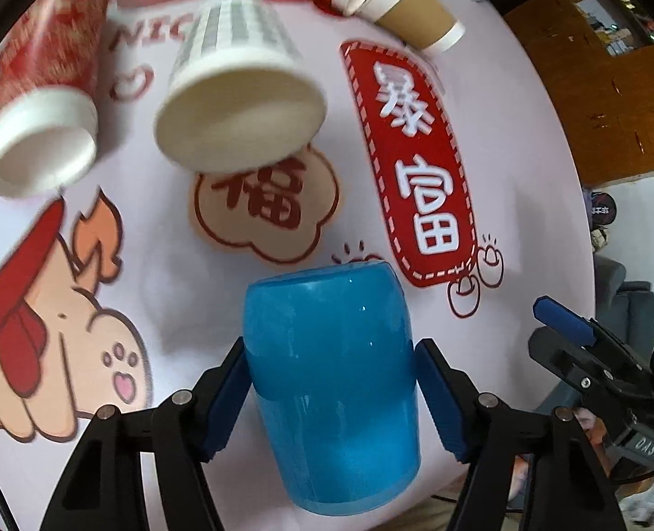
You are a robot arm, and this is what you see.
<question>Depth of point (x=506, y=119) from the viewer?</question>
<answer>261 mm</answer>
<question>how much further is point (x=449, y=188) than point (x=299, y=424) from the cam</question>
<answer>108 mm</answer>
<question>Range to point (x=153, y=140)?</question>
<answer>120 mm</answer>
